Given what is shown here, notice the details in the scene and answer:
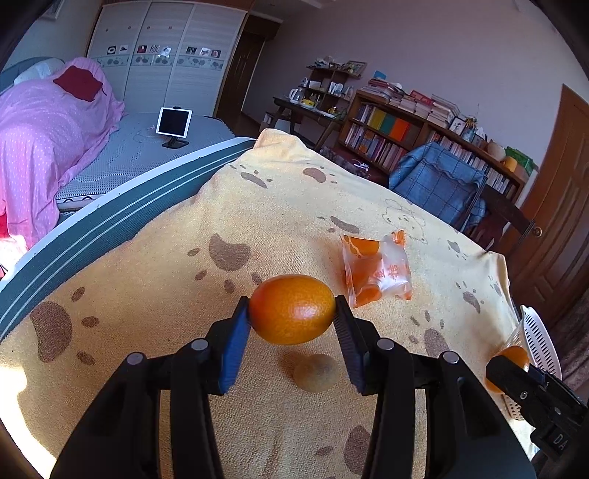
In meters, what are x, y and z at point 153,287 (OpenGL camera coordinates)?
(-0.105, -0.033, -0.146)

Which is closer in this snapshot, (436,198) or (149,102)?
(436,198)

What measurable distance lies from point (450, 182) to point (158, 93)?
3.691 metres

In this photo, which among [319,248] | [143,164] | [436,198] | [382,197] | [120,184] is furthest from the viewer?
[436,198]

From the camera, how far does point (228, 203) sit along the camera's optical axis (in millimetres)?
245

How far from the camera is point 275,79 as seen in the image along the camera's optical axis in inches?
133.90

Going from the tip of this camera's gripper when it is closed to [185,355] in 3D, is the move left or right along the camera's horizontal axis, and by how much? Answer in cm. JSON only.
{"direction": "left", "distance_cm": 3.9}

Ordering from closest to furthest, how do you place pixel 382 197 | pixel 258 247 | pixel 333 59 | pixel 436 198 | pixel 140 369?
pixel 140 369 → pixel 258 247 → pixel 382 197 → pixel 436 198 → pixel 333 59

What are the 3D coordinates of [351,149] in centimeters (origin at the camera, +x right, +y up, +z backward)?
(54.0, 86.0, -190.4)

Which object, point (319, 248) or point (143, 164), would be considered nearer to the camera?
point (319, 248)

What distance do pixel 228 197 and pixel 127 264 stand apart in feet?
0.462

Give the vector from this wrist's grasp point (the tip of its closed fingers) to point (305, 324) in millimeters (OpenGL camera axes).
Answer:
(6, -3, 30)

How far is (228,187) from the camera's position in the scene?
0.262m

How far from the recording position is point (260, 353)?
0.142 metres

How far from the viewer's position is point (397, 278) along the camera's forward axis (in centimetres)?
19.6

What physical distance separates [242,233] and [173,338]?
0.412 feet

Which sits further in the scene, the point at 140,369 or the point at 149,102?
the point at 149,102

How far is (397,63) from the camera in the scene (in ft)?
4.894

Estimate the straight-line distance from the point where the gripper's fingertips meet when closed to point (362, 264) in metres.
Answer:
0.096

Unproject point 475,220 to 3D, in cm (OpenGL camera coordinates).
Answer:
(103.4, 12.8, -97.2)

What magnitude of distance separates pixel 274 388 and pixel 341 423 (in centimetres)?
5.4

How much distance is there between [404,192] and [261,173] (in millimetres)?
1256

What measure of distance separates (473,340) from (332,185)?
333mm

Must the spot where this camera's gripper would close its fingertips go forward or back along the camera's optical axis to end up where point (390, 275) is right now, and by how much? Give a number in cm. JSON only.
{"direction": "forward", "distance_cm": 6.4}

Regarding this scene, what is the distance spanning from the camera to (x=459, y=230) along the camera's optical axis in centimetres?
105.0

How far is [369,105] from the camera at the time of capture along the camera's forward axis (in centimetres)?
173.2

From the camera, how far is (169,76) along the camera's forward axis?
2277mm
